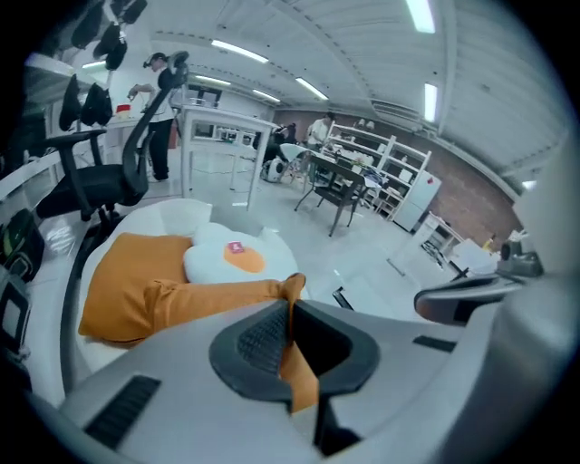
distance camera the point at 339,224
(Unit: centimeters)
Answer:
~175.5 centimeters
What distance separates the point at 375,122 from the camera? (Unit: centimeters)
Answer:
~321.8 centimeters
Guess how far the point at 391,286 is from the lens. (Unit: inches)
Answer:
~33.7 inches
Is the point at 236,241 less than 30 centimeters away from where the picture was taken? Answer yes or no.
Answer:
no
